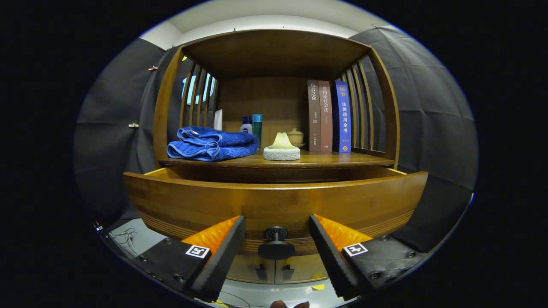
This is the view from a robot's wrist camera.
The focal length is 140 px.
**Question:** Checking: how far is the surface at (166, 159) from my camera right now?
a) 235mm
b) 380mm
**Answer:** a

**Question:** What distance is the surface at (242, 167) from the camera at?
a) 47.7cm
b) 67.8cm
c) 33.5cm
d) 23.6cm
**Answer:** d

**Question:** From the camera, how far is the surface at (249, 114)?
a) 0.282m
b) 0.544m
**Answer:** b

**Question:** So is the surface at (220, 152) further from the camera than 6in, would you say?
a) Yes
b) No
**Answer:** a

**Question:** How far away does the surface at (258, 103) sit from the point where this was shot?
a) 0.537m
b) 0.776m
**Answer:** a

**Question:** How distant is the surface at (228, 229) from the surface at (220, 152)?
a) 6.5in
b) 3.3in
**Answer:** a

